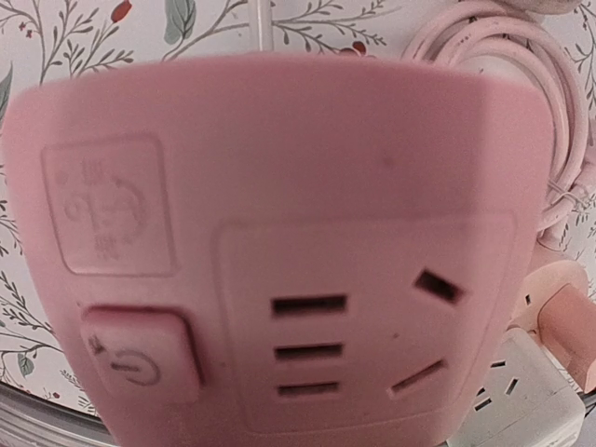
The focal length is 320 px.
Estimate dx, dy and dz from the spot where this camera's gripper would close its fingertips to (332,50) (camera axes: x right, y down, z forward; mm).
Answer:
(11, -113, 8)

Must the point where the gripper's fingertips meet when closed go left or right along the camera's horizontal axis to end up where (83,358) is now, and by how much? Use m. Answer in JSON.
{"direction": "left", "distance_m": 0.027}

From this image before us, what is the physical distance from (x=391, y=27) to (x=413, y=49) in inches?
0.45

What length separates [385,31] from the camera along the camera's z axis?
0.099m

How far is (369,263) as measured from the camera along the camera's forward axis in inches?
1.12

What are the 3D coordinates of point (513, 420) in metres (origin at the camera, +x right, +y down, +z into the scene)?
(0.083, 0.077, 0.087)

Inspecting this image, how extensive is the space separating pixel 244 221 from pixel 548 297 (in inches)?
6.41

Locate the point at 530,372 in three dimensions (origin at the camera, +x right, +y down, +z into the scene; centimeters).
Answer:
(9.5, 6.2, 9.7)

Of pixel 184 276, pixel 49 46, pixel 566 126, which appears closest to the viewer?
pixel 184 276

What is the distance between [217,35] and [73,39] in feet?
0.197

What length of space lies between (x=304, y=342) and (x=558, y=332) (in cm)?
15.0

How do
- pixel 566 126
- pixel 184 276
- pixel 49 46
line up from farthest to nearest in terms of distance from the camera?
pixel 566 126 > pixel 49 46 > pixel 184 276

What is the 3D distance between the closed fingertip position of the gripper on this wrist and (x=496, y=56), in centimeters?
14.7

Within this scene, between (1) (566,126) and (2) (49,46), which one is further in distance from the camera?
(1) (566,126)

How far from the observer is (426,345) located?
0.033m

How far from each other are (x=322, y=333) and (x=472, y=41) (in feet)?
0.382

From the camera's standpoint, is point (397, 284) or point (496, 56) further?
point (496, 56)

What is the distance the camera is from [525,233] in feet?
0.095

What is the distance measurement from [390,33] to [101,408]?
13.1cm

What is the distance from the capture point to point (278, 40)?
0.098m

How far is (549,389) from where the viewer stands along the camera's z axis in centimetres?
8.5

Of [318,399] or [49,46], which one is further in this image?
[49,46]

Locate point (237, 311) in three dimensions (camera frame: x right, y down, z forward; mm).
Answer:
(-6, 8, 29)

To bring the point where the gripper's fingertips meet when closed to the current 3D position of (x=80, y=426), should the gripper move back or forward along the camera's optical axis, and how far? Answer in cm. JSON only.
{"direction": "forward", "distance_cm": 8.9}

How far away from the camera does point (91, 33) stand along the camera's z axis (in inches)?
3.45

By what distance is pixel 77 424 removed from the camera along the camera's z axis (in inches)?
7.15

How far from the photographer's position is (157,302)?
28 mm
